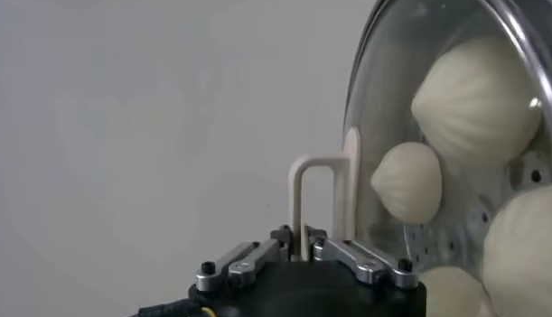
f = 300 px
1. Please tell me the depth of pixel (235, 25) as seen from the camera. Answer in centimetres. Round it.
~52 centimetres.
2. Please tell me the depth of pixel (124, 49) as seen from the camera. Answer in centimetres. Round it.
~53 centimetres.
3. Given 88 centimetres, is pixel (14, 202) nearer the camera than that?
Yes.
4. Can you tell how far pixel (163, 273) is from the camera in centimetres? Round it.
~57 centimetres.
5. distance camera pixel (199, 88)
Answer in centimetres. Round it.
~53 centimetres.
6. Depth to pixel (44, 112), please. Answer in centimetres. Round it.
~55 centimetres.
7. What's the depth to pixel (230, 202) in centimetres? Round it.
~55 centimetres.
